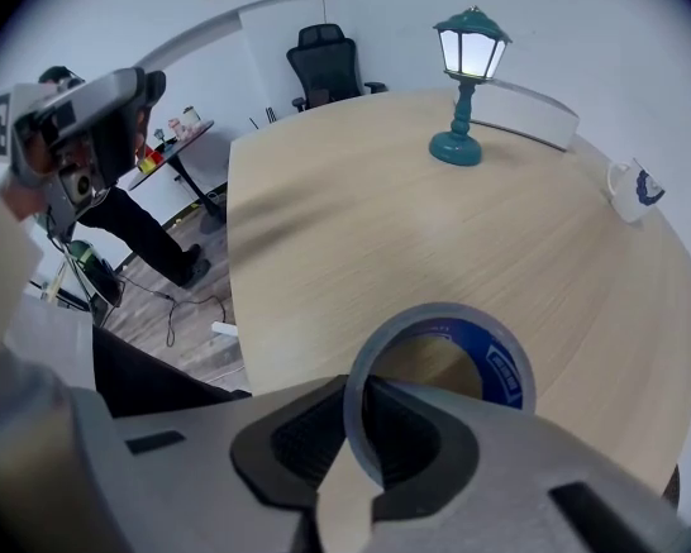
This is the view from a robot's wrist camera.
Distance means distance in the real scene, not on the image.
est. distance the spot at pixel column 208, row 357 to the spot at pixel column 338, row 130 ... 123.6 centimetres
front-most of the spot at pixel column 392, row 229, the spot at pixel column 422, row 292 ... The spot at pixel column 422, row 292
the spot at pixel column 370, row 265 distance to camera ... 15.9 centimetres
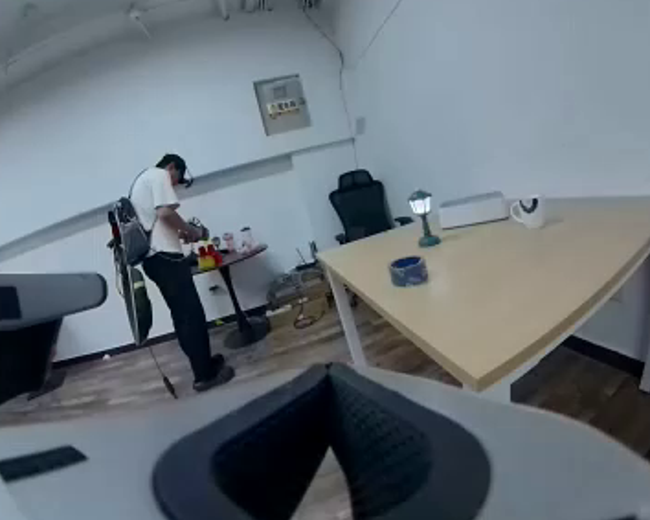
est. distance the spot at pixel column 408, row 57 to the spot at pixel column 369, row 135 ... 96.5 centimetres
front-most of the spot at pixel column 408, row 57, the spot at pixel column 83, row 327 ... The spot at pixel column 408, row 57
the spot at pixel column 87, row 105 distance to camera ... 190.2 centimetres
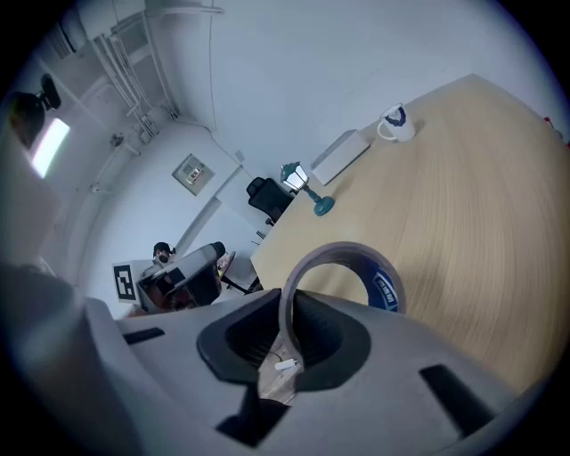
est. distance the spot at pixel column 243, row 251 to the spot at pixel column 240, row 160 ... 148.8 centimetres
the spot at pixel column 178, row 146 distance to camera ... 167.1 centimetres
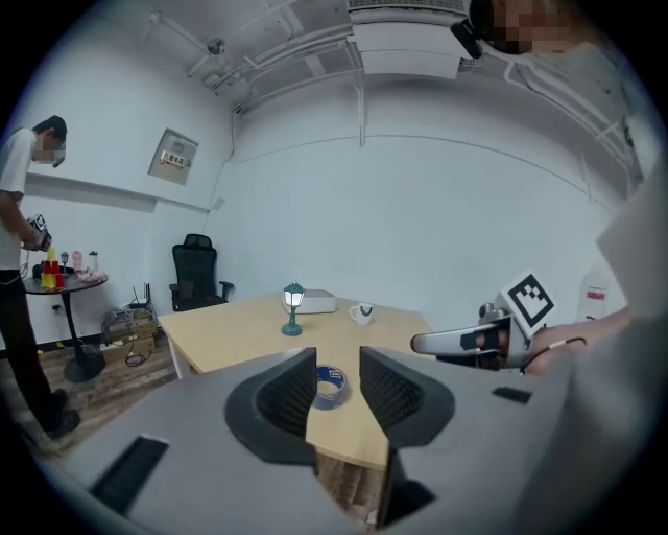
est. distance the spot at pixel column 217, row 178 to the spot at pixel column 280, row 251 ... 149.2 centimetres
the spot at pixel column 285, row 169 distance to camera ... 138.3 centimetres
